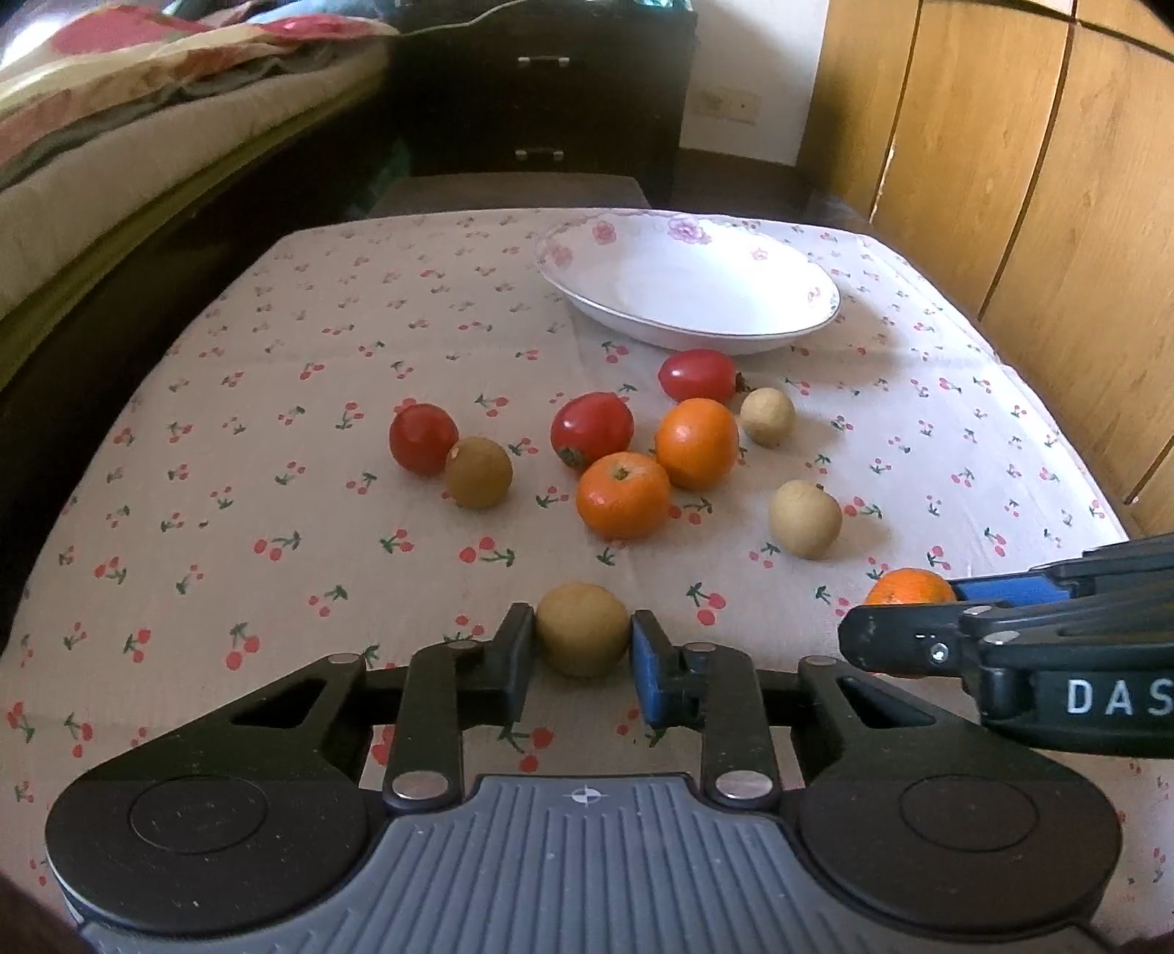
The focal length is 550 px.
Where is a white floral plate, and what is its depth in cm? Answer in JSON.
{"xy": [670, 279], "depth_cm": 34.2}
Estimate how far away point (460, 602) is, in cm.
17.9
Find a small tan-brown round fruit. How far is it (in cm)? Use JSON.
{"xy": [585, 627], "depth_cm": 14.5}
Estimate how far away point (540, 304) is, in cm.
31.8
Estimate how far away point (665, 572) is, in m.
0.194
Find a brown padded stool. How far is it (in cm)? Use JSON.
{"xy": [467, 190], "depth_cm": 49.6}
